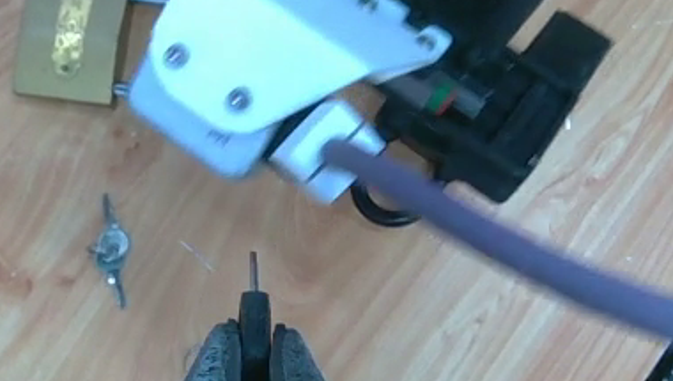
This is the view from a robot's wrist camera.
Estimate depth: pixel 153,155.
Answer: ~381 mm
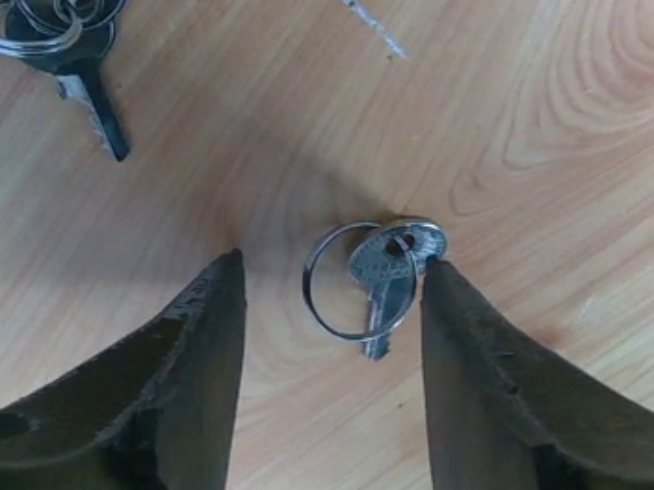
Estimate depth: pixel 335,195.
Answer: ~145 mm
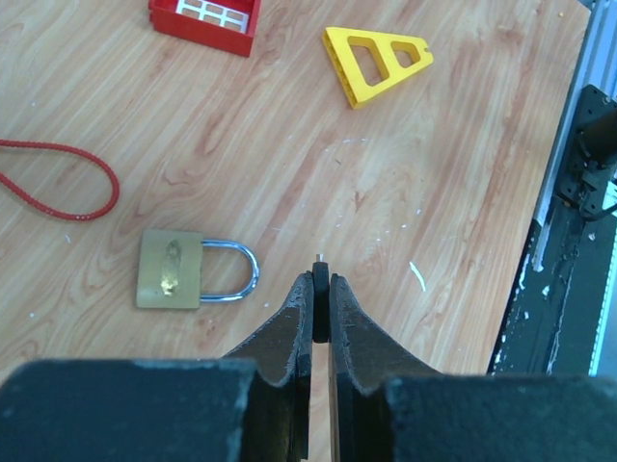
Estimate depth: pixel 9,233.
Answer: ~342 mm
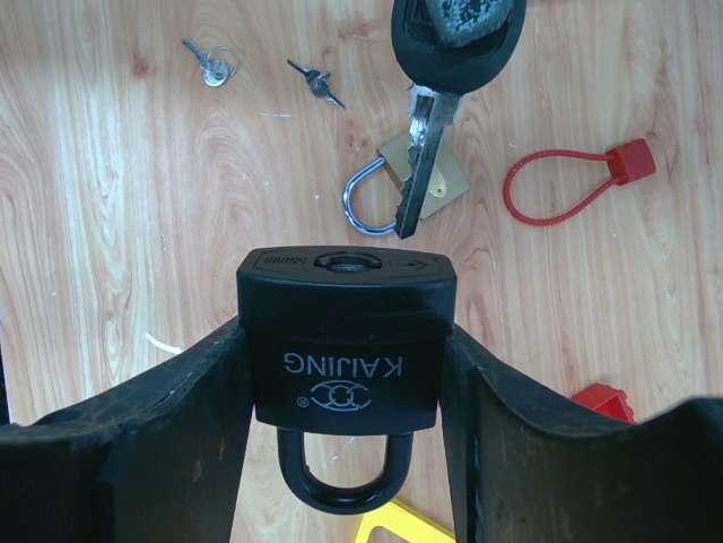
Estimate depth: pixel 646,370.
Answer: ~440 mm
